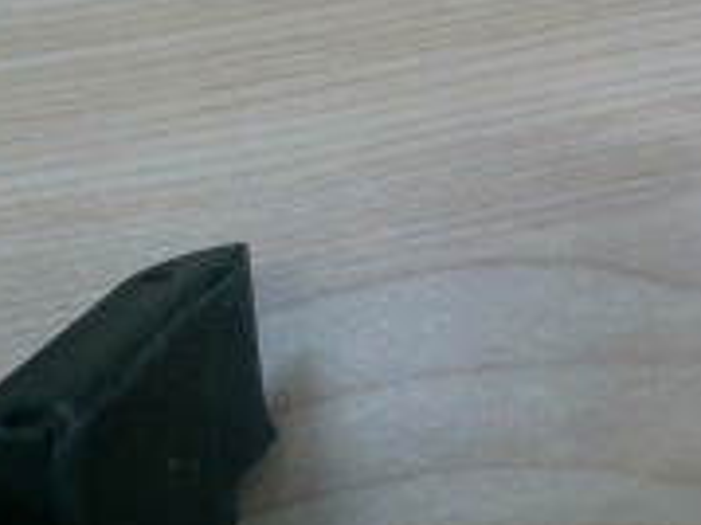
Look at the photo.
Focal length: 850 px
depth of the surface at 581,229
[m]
0.115 metres
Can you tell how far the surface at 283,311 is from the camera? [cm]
11.8 centimetres
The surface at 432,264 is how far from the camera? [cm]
11.7 centimetres
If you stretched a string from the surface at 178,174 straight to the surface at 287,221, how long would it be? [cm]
1.9 centimetres
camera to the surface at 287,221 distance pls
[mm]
124 millimetres
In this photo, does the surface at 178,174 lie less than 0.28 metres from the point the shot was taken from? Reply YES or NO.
YES
